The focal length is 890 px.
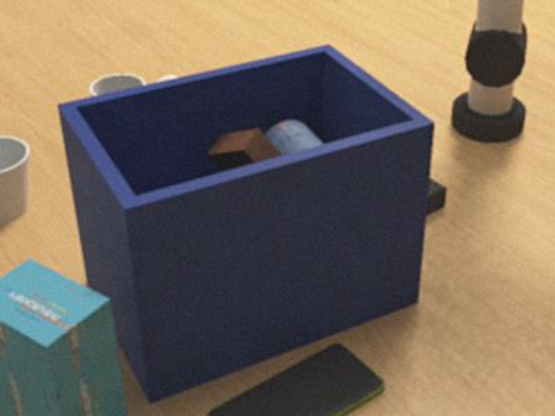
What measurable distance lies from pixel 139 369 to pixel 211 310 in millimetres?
93

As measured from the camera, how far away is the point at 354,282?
2.895ft

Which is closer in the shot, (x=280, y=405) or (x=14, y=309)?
(x=14, y=309)

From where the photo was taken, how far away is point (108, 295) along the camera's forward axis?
0.883 m

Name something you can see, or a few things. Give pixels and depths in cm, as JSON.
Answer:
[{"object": "block", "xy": [242, 150], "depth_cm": 87.8}, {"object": "phone", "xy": [294, 405], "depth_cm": 82.1}]

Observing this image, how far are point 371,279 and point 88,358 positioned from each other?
0.306 metres

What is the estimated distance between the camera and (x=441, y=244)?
1029mm

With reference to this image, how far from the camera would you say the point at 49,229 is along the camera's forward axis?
1066 millimetres

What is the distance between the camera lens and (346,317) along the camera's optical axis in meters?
0.903

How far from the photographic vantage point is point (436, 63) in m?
1.426

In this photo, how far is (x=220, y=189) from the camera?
0.745 metres

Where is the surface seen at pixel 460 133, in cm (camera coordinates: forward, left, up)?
(122.8, -25.5, 10.4)

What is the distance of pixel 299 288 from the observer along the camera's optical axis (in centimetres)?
85.1

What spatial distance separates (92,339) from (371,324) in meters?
0.322

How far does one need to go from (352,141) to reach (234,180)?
0.120 m

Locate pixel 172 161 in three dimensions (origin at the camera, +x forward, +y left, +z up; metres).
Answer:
(0.937, 0.110, 0.049)
